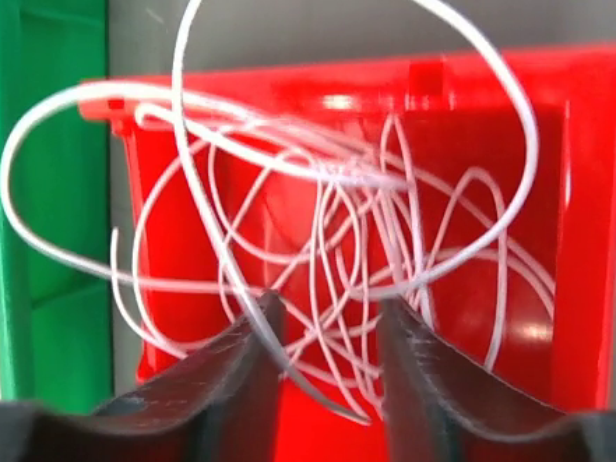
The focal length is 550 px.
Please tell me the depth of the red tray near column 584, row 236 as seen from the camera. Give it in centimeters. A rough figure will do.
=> ~9cm
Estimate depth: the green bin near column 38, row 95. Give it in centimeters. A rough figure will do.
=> ~23cm
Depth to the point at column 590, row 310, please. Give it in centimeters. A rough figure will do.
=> ~9cm
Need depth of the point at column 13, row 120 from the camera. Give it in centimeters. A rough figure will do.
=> ~22cm
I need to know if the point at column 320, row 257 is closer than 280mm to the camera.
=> yes
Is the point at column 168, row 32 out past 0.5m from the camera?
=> no
